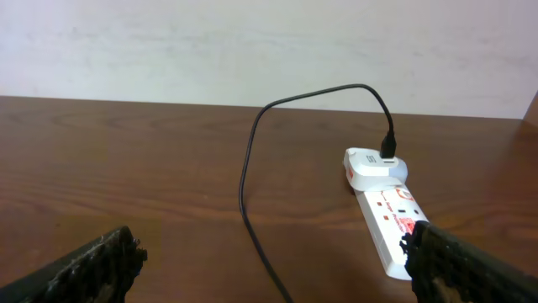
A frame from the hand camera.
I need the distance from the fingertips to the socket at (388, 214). 9.7 inches.
